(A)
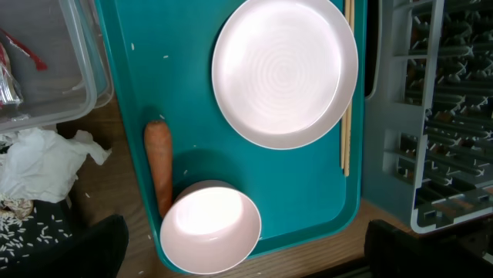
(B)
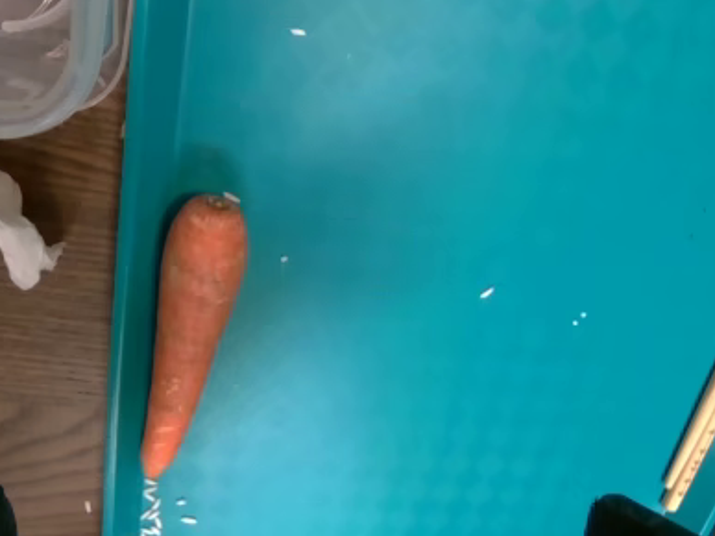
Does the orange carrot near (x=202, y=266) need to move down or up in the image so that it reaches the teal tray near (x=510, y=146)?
up
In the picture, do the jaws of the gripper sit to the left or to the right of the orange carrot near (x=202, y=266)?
right
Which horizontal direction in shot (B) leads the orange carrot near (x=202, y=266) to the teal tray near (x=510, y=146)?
right
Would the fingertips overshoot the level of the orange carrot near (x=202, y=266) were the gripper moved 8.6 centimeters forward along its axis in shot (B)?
no
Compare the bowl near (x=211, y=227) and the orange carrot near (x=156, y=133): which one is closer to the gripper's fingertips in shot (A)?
orange carrot
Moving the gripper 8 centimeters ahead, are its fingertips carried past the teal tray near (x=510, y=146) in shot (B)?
no
